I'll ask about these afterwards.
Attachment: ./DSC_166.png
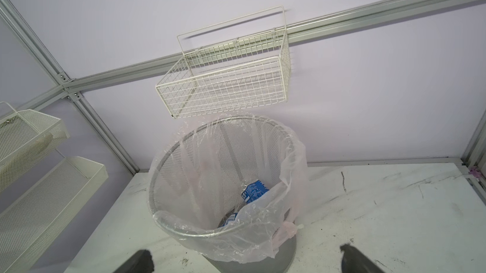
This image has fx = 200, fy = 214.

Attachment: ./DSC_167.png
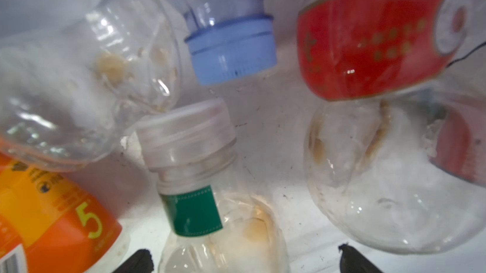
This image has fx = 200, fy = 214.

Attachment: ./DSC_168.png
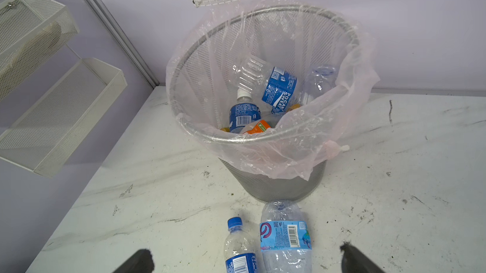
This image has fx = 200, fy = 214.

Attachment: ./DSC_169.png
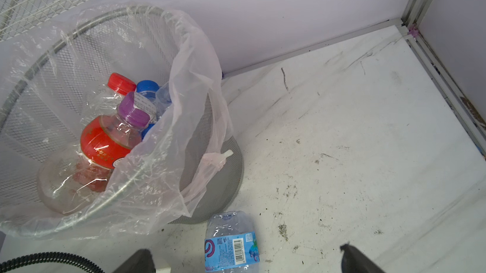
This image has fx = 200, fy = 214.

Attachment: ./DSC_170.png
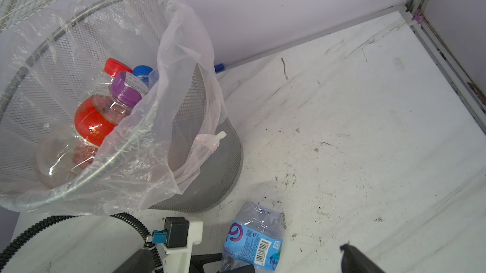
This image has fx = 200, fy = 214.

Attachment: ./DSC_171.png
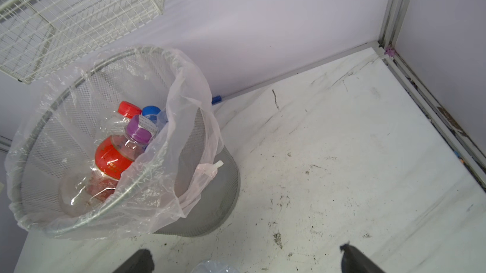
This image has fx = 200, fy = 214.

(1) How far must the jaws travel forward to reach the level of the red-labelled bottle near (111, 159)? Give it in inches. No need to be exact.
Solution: It's 6 in.
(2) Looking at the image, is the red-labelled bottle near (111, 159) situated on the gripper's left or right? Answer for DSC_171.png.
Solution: Looks like left.
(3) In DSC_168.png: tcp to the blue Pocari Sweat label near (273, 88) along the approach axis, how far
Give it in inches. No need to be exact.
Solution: Something like 12 in.
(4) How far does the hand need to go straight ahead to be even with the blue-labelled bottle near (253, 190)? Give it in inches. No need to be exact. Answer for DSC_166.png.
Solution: 13 in forward.
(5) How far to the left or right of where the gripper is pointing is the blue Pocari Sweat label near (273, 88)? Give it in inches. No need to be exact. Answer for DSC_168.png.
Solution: Should be 2 in right.
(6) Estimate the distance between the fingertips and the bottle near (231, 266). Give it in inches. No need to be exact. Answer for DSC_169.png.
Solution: 11 in from the fingertips.
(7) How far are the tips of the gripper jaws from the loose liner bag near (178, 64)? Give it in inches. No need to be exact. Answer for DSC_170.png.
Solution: The loose liner bag near (178, 64) is 5 in away.
